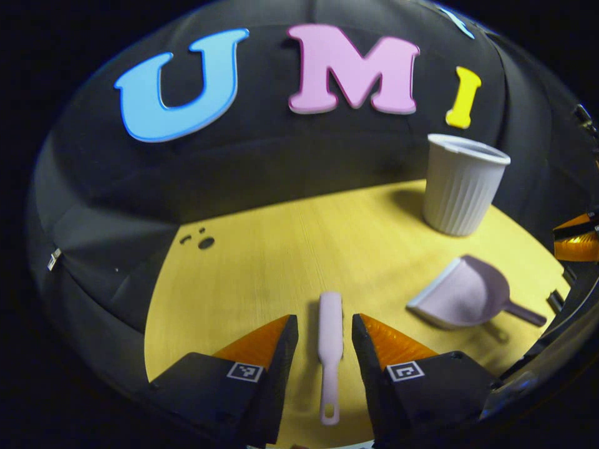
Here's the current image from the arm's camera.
Looking through the camera, point (177,173) is about 383 mm away.
Looking through the camera, point (196,100) is about 263 mm away.
Looking through the camera, point (412,128) is about 402 mm away.
Looking through the camera, point (348,316) is about 276 mm away.
Looking through the camera, point (219,361) is about 74 mm away.
